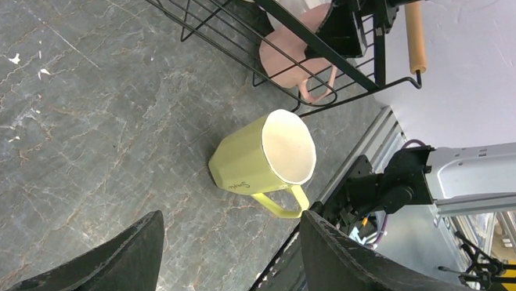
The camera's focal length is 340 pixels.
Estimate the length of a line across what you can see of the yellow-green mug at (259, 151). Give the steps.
Actual size ≈ 10.2 cm
Endpoints: (228, 136), (310, 177)
Apparent size = √((310 − 228)² + (177 − 136)²) = 92 px
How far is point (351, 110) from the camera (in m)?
0.680
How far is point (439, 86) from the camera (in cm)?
70.5
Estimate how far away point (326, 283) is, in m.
0.106
